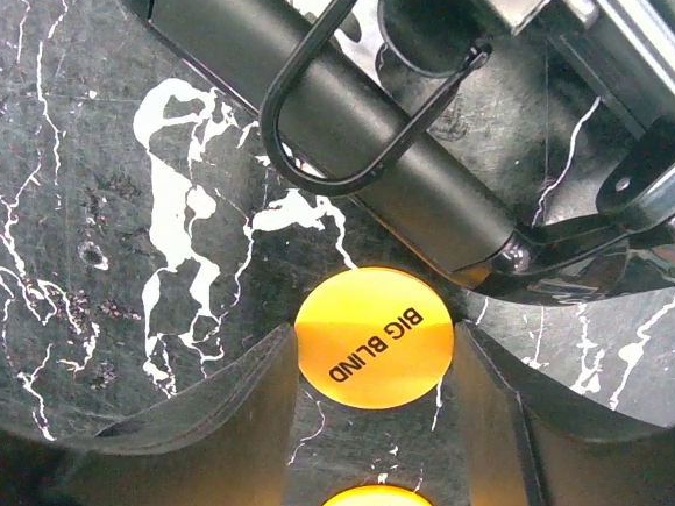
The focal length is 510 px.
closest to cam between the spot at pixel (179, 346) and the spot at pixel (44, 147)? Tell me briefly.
Going with the spot at pixel (44, 147).
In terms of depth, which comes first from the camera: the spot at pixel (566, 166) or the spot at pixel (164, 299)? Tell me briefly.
The spot at pixel (566, 166), it seems.
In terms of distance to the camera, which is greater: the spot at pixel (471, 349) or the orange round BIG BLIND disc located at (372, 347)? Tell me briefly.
That would be the orange round BIG BLIND disc located at (372, 347).
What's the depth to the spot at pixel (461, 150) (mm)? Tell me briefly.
Close to 129mm.
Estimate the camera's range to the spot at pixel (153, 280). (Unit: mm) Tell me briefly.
About 150mm from the camera.
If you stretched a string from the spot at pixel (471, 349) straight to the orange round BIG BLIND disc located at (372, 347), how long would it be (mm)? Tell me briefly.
I get 38mm.
